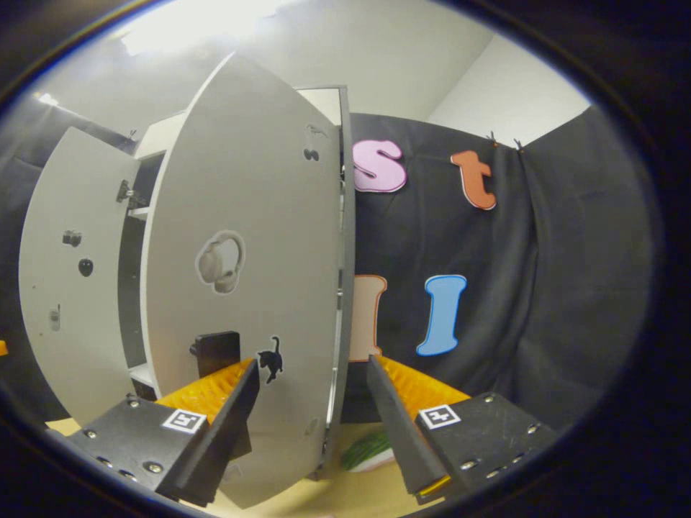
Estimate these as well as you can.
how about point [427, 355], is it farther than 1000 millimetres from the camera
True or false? False.
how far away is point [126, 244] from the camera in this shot 348 millimetres.
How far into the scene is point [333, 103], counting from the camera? 367 millimetres.
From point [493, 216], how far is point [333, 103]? 685 millimetres.
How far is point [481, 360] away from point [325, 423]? 703 millimetres.
